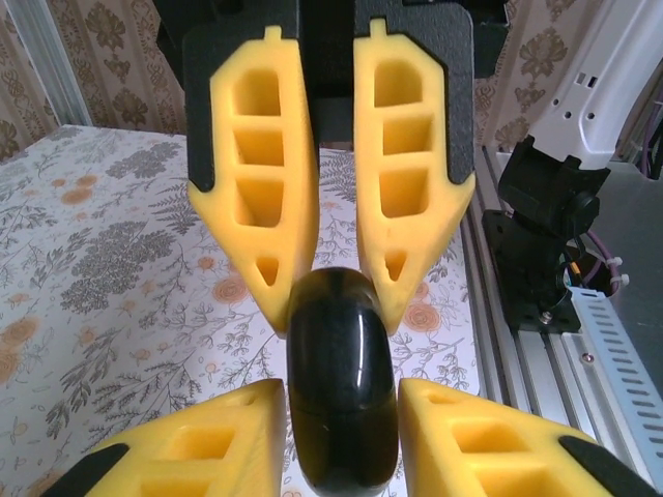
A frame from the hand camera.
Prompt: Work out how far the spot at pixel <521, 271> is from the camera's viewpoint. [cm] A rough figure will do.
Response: roughly 45cm

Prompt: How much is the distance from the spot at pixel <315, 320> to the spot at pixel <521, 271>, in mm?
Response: roughly 433mm

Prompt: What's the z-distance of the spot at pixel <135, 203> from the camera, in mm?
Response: roughly 556mm

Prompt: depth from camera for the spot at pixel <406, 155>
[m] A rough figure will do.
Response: roughly 0.09m

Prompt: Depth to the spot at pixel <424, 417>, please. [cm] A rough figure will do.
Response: roughly 7cm

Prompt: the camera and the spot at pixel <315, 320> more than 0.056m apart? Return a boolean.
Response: true

